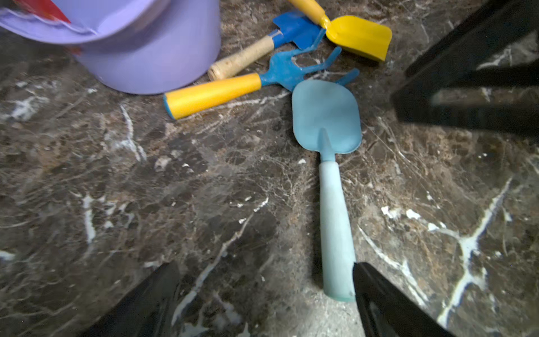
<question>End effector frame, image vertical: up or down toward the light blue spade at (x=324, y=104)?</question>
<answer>Up.</answer>
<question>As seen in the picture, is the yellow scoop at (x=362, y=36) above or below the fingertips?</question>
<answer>Above.</answer>
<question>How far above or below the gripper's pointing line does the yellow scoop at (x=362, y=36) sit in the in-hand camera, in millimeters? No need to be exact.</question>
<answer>Up 116mm.</answer>
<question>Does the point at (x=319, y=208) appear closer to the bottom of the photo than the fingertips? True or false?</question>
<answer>False.</answer>
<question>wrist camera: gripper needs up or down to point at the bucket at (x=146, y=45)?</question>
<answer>Up.</answer>
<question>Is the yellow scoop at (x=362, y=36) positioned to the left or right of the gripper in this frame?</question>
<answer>Right.</answer>
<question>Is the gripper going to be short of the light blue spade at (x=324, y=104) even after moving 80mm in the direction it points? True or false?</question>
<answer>True.</answer>
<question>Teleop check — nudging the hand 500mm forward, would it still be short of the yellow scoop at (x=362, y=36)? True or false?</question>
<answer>False.</answer>
